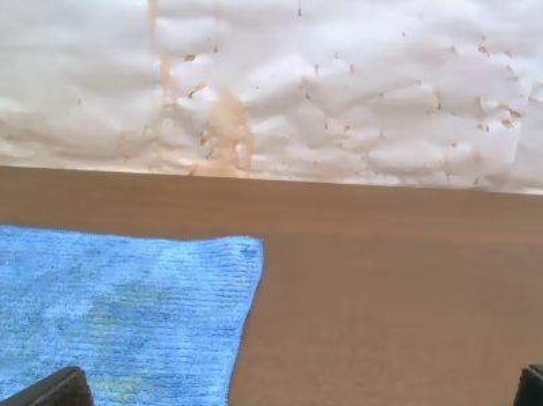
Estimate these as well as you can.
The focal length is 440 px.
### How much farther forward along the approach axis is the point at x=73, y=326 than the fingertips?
19.4 cm

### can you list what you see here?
a blue cloth, a brown surface, a stained white sheet and the dark tips of a gripper.

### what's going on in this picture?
a blue ribbed cloth with some faint yellowish-green patches lies on a brown surface, next to a wrinkled white sheet with brownish stains, with dark gripper tips showing at the bottom corners.

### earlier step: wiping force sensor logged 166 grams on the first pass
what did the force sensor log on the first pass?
166 grams

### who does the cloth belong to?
i can't tell who owns it from a photo.

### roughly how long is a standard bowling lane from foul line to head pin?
it's about 60 feet, or a little over 18 meters.

